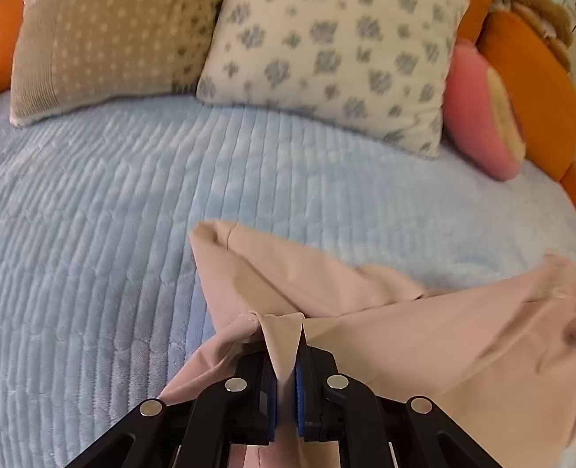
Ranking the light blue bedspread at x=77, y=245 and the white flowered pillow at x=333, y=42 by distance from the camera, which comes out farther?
The white flowered pillow, it's more distant.
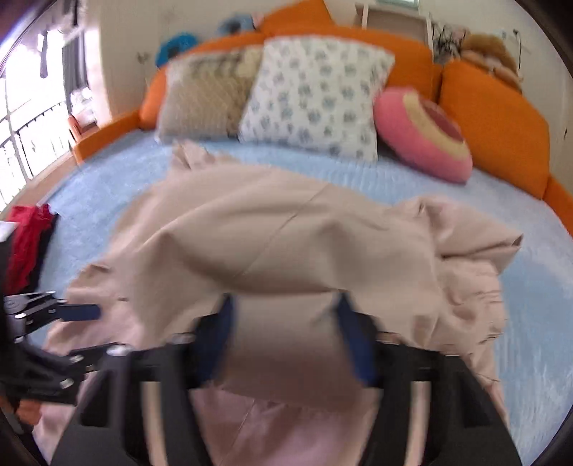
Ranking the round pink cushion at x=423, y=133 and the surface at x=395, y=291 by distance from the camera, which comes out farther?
The round pink cushion at x=423, y=133, it's more distant.
